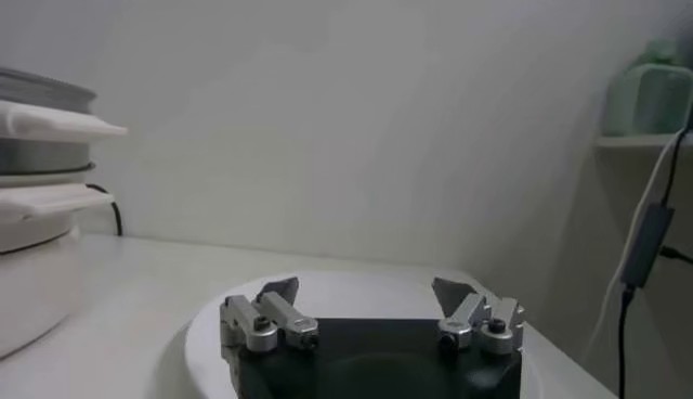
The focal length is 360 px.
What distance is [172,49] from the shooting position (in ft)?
1.922

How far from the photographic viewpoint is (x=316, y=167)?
631mm

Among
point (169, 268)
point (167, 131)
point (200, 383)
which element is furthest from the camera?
point (167, 131)

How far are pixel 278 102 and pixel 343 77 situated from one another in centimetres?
12.0

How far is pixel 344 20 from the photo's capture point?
1.954 ft

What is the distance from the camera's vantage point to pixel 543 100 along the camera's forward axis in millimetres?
645

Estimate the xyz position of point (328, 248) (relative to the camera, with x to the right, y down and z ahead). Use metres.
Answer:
(-0.041, 0.088, 0.657)

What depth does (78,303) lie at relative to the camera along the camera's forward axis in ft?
1.189

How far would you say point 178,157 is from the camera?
2.000 ft

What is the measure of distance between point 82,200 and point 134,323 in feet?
0.456

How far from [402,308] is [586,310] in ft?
1.664

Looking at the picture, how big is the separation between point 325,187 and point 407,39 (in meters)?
0.292

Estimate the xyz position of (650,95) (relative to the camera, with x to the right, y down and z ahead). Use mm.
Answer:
(518, -181, 607)

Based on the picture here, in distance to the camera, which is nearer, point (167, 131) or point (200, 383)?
point (200, 383)

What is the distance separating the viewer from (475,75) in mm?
627

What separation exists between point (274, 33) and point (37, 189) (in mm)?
438

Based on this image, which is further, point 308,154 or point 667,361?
point 667,361

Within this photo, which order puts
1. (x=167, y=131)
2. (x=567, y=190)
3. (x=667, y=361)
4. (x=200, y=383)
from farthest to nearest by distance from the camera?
1. (x=667, y=361)
2. (x=567, y=190)
3. (x=167, y=131)
4. (x=200, y=383)

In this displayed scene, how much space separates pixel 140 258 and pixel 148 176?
0.509 feet

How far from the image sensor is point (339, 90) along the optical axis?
0.614 meters

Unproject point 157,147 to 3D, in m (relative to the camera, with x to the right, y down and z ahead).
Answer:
(-0.331, -0.091, 0.605)

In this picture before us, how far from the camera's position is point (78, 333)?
0.326m

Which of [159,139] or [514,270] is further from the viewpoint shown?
[514,270]
